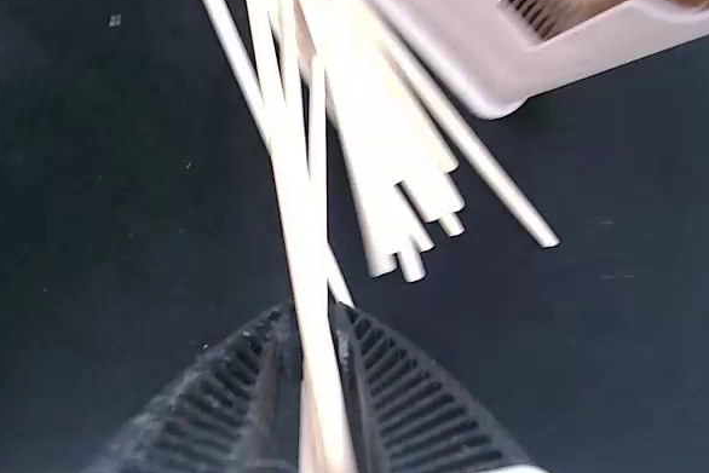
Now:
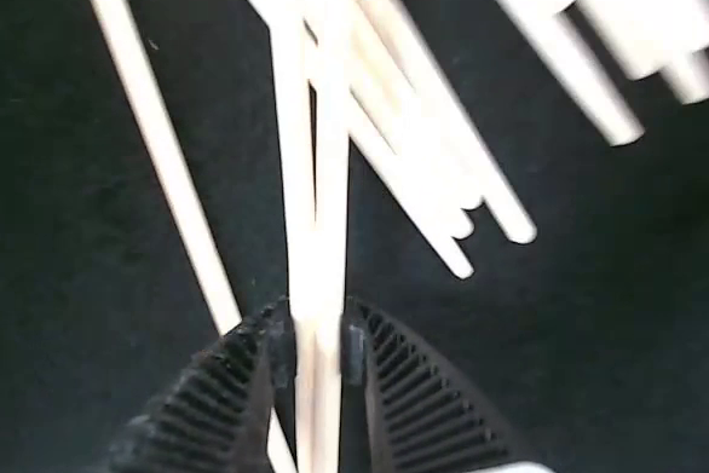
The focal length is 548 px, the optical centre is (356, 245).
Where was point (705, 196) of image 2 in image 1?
[469, 284]
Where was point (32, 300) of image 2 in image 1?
[71, 304]
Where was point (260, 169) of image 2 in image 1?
[235, 239]
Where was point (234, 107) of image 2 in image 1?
[226, 202]
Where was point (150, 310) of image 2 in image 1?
[148, 318]
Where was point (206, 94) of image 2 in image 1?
[212, 194]
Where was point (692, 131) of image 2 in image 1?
[460, 248]
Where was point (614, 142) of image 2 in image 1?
[422, 248]
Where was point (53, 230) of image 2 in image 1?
[101, 259]
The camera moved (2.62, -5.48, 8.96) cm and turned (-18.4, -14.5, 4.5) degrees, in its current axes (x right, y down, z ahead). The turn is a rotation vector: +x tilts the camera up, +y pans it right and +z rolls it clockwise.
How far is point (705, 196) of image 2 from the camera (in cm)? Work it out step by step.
In image 1: (469, 284)
Lens distortion: small
With the camera's turn undone = (469, 284) rotated by (18.4, 14.5, -4.5) degrees = (629, 83)
Shift in y = 83 - 196 = -113 px
Pixels from centre = 83 - 245 = -162 px
Depth = (focal length * move down - pixels from centre * move ahead) / shift = (548 * (-5.48) - (-162) * 8.96) / (-113) = (-3003.04 - (-1451.52)) / (-113) = -1551.52 / (-113) = 13.7 cm
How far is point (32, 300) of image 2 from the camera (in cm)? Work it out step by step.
In image 1: (71, 304)
Lens distortion: small
With the camera's turn undone = (71, 304) rotated by (18.4, 14.5, -4.5) degrees = (227, 143)
Shift in x = 227 - 32 = 195 px
Pixels from centre = 227 - 356 = -129 px
Depth = (focal length * move right - pixels from centre * move ahead) / shift = (548 * 2.62 - (-129) * 8.96) / 195 = (1435.76 - (-1155.84)) / 195 = 2591.6 / 195 = 13.3 cm
